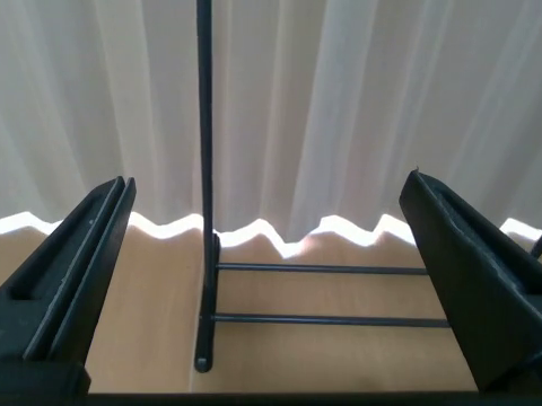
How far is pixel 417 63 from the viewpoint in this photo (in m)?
0.830

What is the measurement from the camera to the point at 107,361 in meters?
0.803

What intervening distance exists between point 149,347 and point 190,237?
0.352 metres

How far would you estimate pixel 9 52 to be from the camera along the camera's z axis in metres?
0.732

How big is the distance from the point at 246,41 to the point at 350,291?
2.224 ft

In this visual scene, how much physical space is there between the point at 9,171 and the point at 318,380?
3.104ft

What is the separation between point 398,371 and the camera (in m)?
0.850

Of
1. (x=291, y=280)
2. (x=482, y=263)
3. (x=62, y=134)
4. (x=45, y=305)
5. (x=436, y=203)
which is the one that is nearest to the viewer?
(x=45, y=305)

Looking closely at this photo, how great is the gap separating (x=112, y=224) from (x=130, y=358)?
76.6cm

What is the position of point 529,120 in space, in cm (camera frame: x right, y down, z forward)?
(64.0, -20.7, 97.0)

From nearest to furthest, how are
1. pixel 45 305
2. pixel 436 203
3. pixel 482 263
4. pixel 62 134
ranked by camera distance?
1. pixel 45 305
2. pixel 482 263
3. pixel 436 203
4. pixel 62 134

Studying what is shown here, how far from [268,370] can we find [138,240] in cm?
53.8

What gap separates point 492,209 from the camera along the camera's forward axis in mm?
1146

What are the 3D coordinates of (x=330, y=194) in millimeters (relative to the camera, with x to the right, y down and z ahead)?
(165, -25, 1068)

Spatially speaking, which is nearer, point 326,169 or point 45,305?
point 45,305

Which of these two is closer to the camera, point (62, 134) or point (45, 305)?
point (45, 305)

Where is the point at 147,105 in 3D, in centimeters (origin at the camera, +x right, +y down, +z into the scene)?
(-28.7, -22.7, 82.9)

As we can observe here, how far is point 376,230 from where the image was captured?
45.78 inches

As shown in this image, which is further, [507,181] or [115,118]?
[507,181]

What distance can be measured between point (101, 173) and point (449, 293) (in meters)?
0.953

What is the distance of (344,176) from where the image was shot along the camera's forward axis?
1.035 m

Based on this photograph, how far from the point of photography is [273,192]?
1.035m

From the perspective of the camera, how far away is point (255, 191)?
104.6 cm
